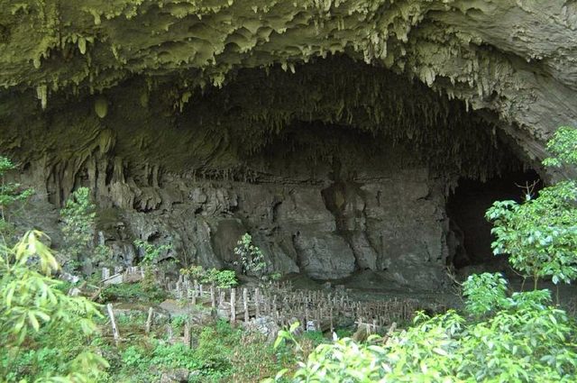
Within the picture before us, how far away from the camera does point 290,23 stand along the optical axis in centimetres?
975

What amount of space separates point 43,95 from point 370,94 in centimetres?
889

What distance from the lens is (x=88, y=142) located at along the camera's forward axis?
14625 millimetres

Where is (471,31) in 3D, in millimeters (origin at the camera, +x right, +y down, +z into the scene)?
(3617, -3162, 9312)

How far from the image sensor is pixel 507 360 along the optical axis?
266 cm

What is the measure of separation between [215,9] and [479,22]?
5071mm

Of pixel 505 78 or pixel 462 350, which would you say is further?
pixel 505 78

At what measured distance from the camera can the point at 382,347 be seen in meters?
2.75

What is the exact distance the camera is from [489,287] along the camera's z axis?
4.66 metres

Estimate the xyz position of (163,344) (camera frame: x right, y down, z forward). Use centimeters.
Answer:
(-177, 218, 668)

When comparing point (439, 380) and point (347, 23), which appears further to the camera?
point (347, 23)

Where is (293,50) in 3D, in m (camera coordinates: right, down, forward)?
(0.11, -3.21, 10.73)

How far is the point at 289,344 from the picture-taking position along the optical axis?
7277 mm

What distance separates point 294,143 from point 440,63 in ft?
31.2

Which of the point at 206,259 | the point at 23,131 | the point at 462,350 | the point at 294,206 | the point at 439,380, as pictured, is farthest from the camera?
the point at 294,206

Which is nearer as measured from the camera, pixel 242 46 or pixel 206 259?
pixel 242 46

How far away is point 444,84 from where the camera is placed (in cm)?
1123

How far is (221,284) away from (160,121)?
7.51 metres

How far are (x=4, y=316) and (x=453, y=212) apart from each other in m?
23.2

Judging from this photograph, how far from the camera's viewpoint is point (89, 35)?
9.80 metres

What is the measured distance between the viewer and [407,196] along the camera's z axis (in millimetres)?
20312

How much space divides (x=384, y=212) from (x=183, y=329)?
47.2ft

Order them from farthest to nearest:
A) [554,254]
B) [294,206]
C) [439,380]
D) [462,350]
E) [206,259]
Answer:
[294,206], [206,259], [554,254], [462,350], [439,380]
